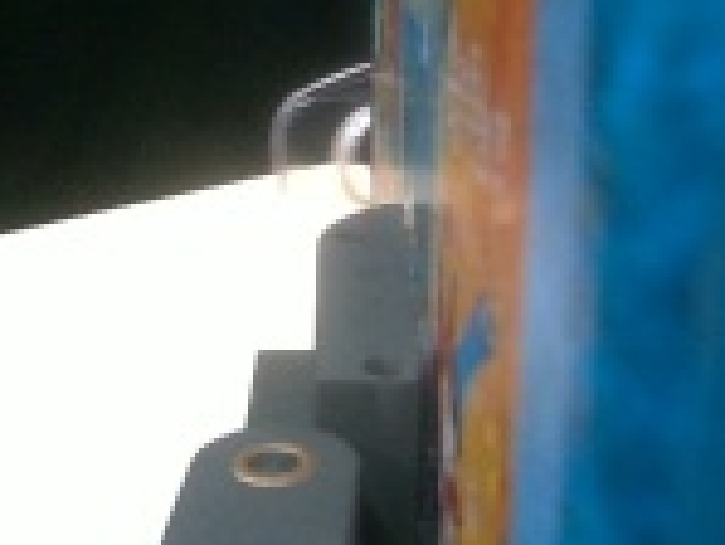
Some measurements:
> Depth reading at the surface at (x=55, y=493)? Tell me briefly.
The depth of the surface at (x=55, y=493) is 398 mm.
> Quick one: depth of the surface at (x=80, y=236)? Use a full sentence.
The surface at (x=80, y=236) lies at roughly 654 mm from the camera.
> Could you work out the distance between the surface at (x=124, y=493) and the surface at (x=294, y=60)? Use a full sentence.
The distance of the surface at (x=124, y=493) from the surface at (x=294, y=60) is about 1407 mm.
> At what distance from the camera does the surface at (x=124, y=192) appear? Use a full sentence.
Measured from the camera, the surface at (x=124, y=192) is 1597 mm away.
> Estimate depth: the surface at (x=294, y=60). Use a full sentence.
The surface at (x=294, y=60) has a depth from the camera of 1737 mm.
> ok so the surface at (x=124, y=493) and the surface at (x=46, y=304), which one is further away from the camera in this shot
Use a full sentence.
As for the surface at (x=124, y=493) and the surface at (x=46, y=304), the farther away is the surface at (x=46, y=304).
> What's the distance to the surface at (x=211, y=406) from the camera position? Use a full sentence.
The surface at (x=211, y=406) lies at roughly 461 mm from the camera.
